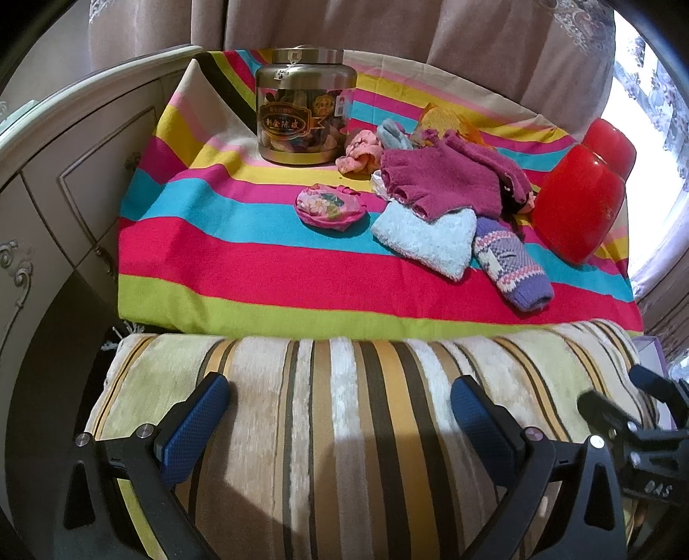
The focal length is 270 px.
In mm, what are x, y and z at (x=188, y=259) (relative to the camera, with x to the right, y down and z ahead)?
(-130, -31, 200)

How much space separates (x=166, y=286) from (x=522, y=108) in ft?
2.756

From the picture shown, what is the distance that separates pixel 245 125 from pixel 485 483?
47.6cm

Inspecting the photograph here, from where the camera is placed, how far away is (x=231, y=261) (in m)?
0.219

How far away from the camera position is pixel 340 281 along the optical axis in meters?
0.223

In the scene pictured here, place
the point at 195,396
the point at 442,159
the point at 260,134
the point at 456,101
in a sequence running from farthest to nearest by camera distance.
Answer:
the point at 456,101
the point at 260,134
the point at 442,159
the point at 195,396

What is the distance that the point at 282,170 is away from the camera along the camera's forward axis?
318 mm

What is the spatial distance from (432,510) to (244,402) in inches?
3.67

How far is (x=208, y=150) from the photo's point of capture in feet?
0.925

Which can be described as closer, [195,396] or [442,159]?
[195,396]

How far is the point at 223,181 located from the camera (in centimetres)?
27.1

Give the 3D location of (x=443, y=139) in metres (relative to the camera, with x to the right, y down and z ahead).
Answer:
(0.128, -0.193, 0.271)

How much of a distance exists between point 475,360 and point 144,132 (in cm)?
45.7

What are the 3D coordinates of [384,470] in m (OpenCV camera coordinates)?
(0.017, 0.069, 0.087)

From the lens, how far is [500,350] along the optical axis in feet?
0.463

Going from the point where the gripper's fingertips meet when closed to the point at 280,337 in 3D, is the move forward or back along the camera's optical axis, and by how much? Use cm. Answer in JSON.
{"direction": "forward", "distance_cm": 6.1}

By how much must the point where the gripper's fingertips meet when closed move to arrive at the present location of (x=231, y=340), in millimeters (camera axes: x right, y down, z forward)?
(-64, -8, 16)

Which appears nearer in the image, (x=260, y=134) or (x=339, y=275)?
(x=339, y=275)

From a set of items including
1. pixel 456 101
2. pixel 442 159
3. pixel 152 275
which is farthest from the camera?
pixel 456 101

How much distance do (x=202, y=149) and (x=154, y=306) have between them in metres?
0.226

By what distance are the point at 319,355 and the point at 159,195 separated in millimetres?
249

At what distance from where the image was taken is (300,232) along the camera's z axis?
25.1 centimetres

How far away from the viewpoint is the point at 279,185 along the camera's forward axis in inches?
11.65

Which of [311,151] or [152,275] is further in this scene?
[311,151]

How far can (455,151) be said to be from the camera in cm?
26.6

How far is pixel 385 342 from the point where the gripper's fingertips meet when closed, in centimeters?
3.5

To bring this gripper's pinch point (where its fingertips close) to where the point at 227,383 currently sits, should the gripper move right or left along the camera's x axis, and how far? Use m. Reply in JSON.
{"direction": "left", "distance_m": 0.050}
